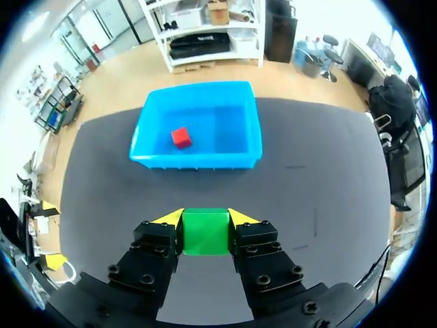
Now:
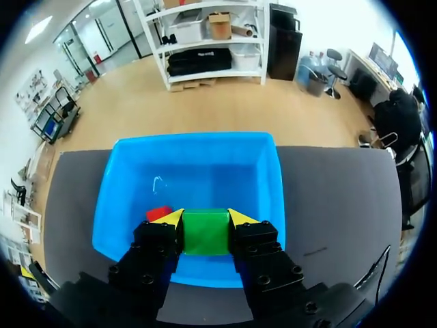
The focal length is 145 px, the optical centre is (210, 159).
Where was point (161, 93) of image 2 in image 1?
[164, 76]
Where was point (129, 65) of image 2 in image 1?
[129, 51]
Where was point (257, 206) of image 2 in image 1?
[246, 131]
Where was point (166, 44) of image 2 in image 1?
[168, 30]
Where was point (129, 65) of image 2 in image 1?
[129, 52]
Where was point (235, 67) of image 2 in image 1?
[233, 50]
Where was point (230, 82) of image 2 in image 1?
[229, 64]
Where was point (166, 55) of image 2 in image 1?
[168, 40]
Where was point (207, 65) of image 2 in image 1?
[207, 49]
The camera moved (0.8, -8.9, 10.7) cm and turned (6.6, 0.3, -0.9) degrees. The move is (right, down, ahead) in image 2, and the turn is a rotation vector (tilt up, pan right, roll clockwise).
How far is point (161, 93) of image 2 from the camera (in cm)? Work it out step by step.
Same point in image 1: (164, 76)
Lens distortion: too large to triangulate
Depth by eye: about 152.7 cm
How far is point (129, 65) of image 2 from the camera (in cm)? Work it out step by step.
Same point in image 1: (129, 52)
Lens distortion: too large to triangulate
Depth by eye: about 232.8 cm
